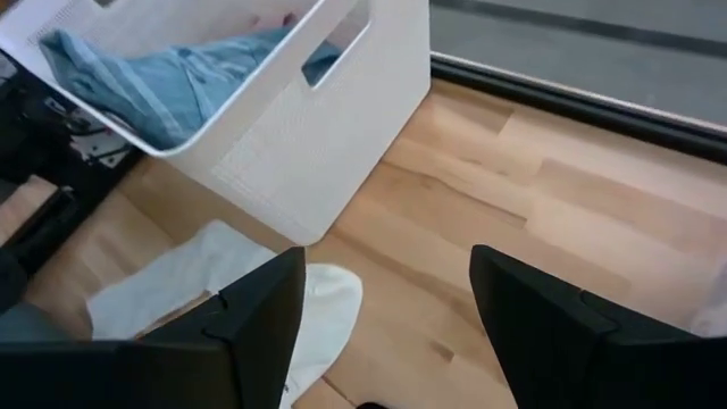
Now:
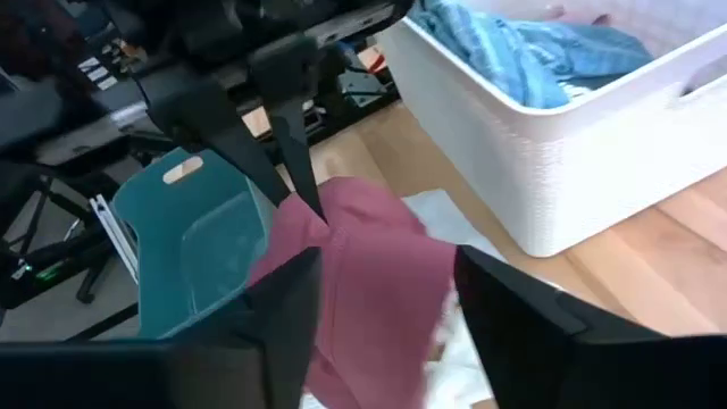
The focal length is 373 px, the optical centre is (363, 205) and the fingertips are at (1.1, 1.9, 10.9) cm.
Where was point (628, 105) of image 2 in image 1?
[264, 111]
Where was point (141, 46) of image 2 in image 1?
out of view
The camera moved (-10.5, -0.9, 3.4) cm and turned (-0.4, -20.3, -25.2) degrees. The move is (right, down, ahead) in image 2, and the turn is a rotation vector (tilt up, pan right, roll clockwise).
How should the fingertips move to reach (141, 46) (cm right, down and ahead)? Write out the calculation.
Match in image 1: out of view, so can't triangulate
Depth by eye ≈ 14.1 cm
Right of the camera = (x - centre x) · depth / focal length = (141 - 363) · 14.1 / 373 = -8.4 cm
Down from the camera = (y - centre y) · depth / focal length = (46 - 205) · 14.1 / 373 = -6.0 cm
Offset = (right, down, depth) - fingertips = (-8.4, -6.0, 14.1) - (1.1, 1.9, 10.9) = (-9.5, -7.9, 3.2) cm
Between the fingers? no
